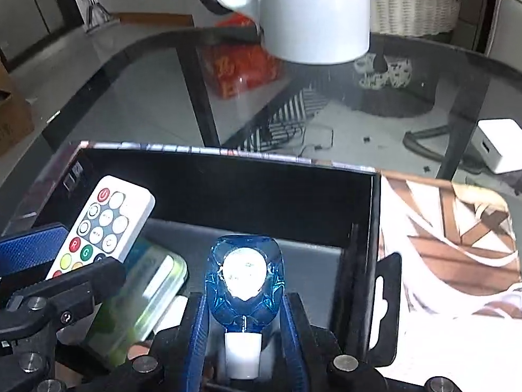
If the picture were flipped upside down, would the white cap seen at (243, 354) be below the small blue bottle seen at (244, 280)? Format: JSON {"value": "no"}
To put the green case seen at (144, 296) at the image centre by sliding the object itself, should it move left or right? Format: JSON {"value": "right"}
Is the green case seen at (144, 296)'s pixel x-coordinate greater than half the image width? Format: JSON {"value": "no"}
